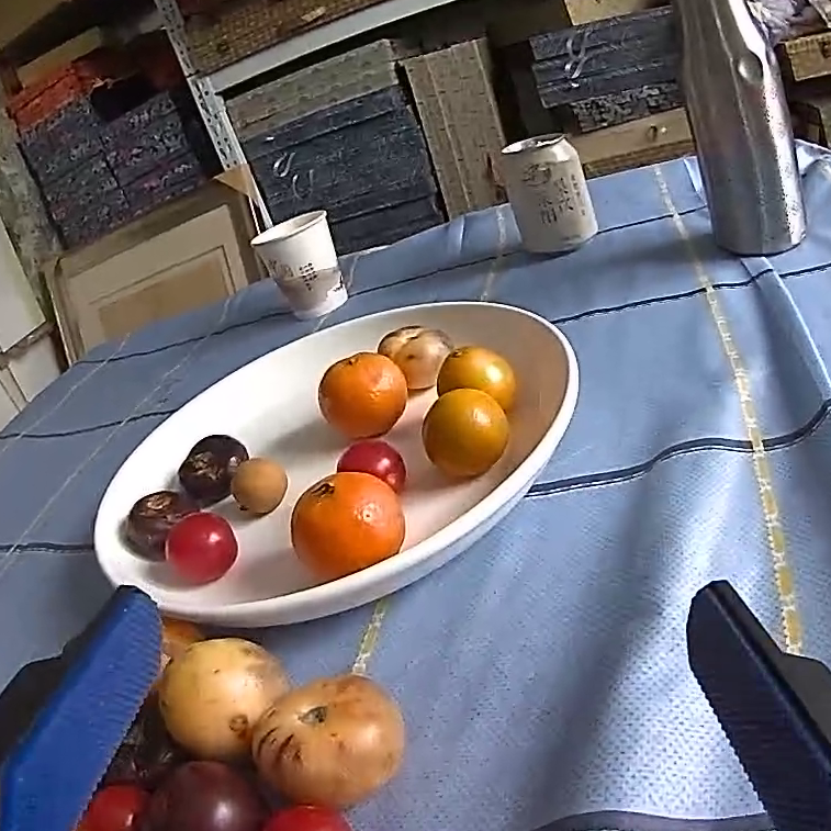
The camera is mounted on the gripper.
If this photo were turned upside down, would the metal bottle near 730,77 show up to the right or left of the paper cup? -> left
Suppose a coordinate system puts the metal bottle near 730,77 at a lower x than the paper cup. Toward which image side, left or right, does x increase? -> left
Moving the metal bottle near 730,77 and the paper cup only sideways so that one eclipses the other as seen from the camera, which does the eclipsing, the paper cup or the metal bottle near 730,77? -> the metal bottle
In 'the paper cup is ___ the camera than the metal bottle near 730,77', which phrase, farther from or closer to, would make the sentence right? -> farther from
